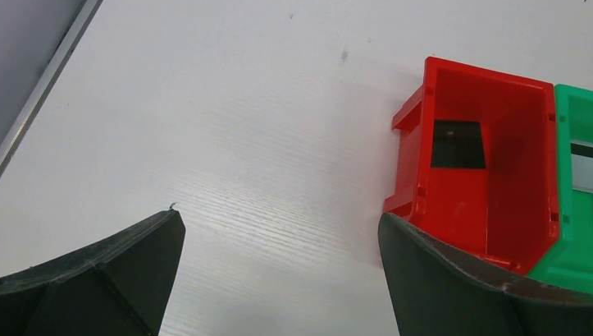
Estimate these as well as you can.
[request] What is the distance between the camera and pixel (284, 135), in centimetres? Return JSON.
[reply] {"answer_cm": 35.7}
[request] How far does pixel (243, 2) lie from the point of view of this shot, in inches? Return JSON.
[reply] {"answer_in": 15.5}
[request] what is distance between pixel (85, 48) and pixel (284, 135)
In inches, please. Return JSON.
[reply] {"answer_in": 8.7}
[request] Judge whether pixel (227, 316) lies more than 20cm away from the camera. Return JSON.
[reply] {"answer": true}
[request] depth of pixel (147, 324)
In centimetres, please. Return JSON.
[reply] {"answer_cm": 11.1}
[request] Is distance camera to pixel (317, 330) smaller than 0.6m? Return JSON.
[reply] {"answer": true}
